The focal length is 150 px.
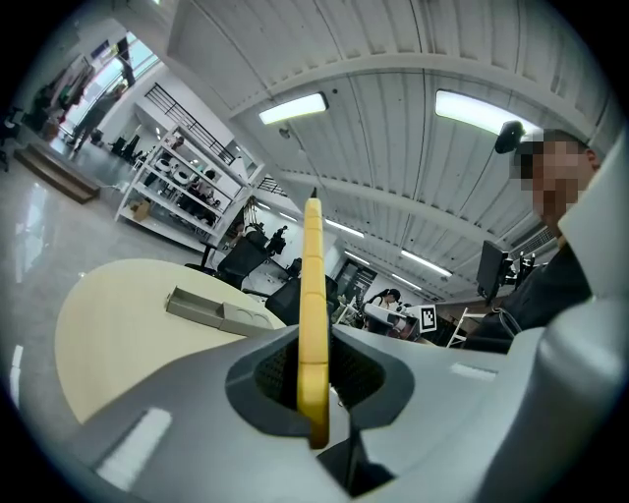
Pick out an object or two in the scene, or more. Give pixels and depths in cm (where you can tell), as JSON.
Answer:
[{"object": "box", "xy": [206, 309], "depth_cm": 53.5}, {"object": "knife", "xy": [313, 324]}]

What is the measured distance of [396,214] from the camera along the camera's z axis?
2730 millimetres

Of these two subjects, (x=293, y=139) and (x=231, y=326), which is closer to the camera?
(x=231, y=326)

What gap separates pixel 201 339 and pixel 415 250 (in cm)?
426.3

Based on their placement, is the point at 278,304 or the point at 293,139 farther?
the point at 293,139

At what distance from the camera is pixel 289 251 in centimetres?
576.8

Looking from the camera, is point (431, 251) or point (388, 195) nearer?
point (388, 195)

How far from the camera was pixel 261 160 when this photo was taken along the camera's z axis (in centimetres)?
331.7

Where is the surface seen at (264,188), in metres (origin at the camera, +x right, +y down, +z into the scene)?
(-2.205, -2.750, 6.037)

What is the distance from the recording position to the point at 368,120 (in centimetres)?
136.3

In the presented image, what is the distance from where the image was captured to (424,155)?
4.357 feet

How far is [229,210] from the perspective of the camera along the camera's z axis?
3.210 m

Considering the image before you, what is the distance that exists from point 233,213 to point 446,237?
4.571 meters

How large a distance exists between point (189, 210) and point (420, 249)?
18.871 feet

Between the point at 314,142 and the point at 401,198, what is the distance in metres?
1.771

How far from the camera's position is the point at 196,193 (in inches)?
95.51

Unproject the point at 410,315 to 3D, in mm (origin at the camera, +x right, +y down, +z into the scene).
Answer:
(232, 160, 309)

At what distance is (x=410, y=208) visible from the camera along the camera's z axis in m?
2.076
